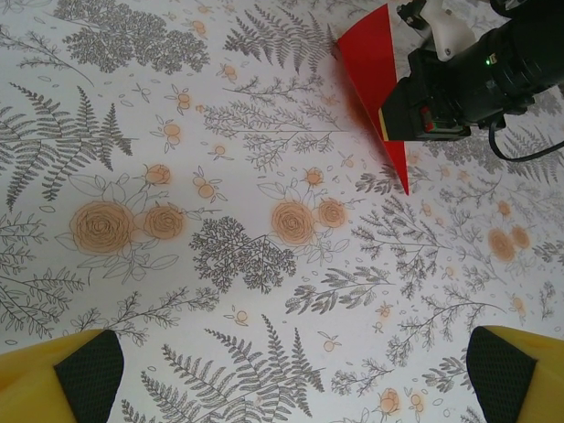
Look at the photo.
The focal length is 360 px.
- Please tell me the depth of the spot at pixel <415, 417> as seen from the camera. Use cm. Leave out the unit.
= 28.0
- Give an estimate of the distance between the spot at pixel <358, 126> and the spot at pixel <72, 163>. Use cm. Leave out the unit.
= 27.6
- distance camera the spot at pixel <49, 265>
Use cm. Leave out the unit.
= 22.8
- How far are the spot at pixel <415, 417> and the spot at pixel <5, 376> from each other (cm)? Leave out the unit.
= 29.5
- distance camera the spot at pixel <72, 163>
Use cm. Leave out the unit.
= 25.8
